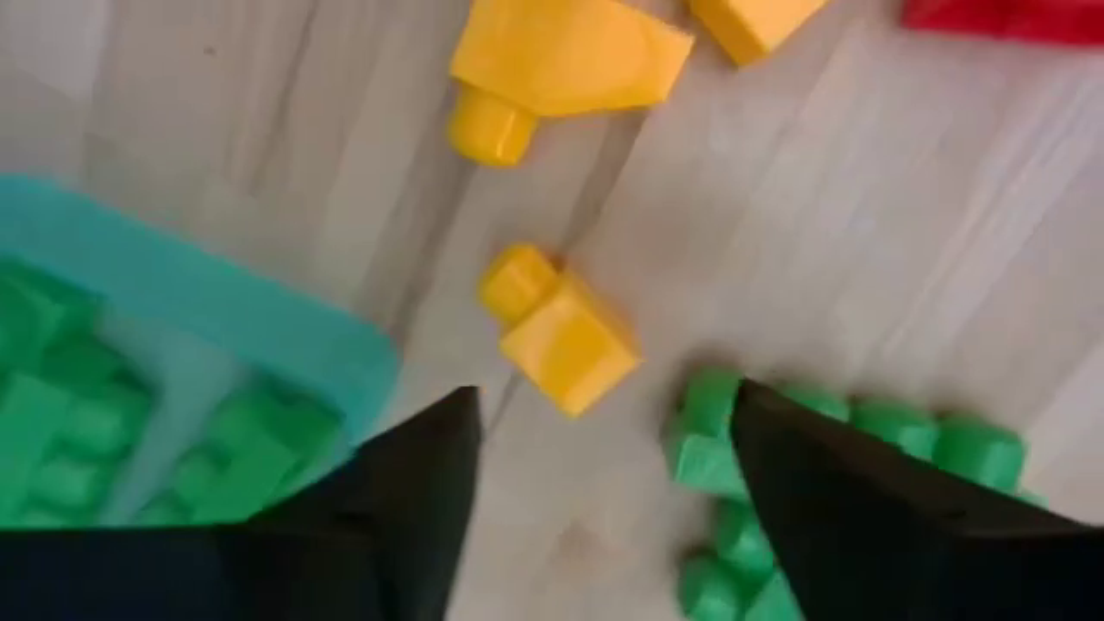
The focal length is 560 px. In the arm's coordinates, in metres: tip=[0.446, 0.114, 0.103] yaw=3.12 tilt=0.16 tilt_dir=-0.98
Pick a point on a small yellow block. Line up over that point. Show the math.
Small yellow block: at (561, 337)
Where the gripper would land: (608, 315)
Gap right in the picture ≈ -0.015 m
Gap up in the picture ≈ -0.006 m
Picture right, in the arm's axes = (cos(yaw), sin(yaw)) = (cos(3.12), sin(3.12)) = (-1.000, 0.022)
Picture up, in the arm's axes = (-sin(yaw), cos(yaw)) = (-0.022, -1.000)
Move = gap right · picture right + gap up · picture up = -0.015 · (-1.000, 0.022) + (-0.006) · (-0.022, -1.000) = (0.015, 0.006) m
Target = tip + move = (0.446, 0.114) + (0.015, 0.006) = (0.461, 0.120) m
Distance to move = √(0.015² + 0.006²) = 0.016 m
Already lined up (within 0.02 m)? 0.016 < 0.02, so yes
